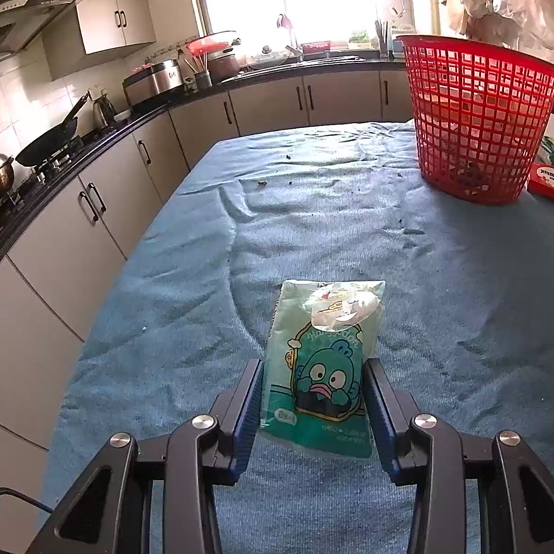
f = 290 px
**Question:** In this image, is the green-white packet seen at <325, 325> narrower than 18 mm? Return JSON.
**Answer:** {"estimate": false}

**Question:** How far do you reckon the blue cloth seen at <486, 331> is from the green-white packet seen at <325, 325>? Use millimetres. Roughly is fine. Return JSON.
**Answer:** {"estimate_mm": 134}

